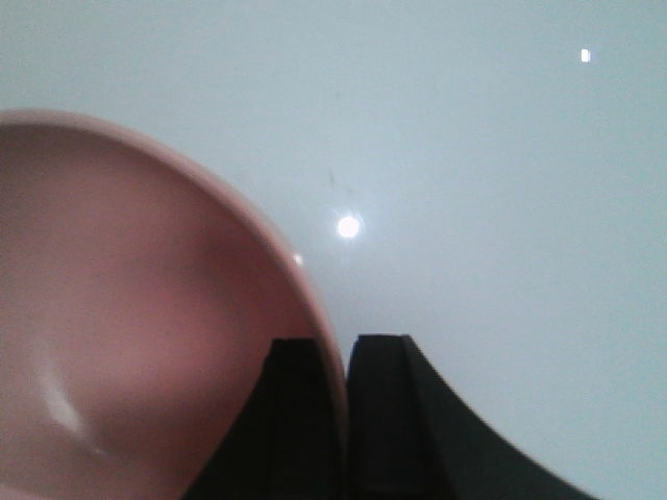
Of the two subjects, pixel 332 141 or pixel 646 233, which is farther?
pixel 332 141

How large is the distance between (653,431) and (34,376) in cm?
33.3

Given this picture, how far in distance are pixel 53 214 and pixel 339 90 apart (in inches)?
14.08

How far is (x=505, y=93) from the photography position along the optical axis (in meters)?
0.449

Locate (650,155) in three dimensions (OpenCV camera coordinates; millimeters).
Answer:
(253, -65, 409)

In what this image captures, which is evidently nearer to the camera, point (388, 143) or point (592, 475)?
point (592, 475)

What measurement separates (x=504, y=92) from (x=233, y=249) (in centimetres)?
38.1

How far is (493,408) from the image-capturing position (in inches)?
12.66

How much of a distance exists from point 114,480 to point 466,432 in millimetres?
116

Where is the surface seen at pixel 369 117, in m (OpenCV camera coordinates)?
(0.034, -0.105, 0.444)

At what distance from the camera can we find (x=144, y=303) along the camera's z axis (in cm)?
14.6

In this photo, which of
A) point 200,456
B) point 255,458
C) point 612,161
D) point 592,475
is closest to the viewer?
point 255,458

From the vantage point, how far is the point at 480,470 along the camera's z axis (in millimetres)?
70

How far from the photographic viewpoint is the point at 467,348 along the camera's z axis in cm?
34.1

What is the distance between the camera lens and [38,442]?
148 millimetres

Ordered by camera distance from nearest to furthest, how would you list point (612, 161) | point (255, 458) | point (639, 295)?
point (255, 458) < point (639, 295) < point (612, 161)

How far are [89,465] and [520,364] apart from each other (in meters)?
0.267

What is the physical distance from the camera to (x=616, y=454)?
0.306m

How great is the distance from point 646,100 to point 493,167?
0.151 metres

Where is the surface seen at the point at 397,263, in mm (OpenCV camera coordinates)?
(49, 18, 374)

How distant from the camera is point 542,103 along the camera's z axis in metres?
0.442

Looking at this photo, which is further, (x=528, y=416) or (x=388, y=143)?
(x=388, y=143)

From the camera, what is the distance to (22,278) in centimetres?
14.4
